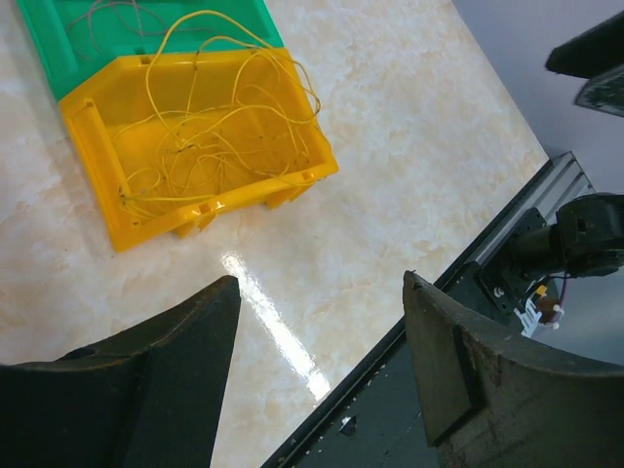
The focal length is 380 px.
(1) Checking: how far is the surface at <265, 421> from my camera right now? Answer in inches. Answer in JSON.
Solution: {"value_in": 12.5}
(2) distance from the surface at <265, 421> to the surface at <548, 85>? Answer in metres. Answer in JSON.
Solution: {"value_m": 0.716}
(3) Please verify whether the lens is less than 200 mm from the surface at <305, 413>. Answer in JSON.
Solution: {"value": false}
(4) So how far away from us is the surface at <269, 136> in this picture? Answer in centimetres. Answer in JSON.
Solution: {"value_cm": 37.5}
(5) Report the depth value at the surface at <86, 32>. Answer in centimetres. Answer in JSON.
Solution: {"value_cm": 32.7}
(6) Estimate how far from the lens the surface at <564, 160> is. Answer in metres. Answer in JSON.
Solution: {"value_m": 0.696}
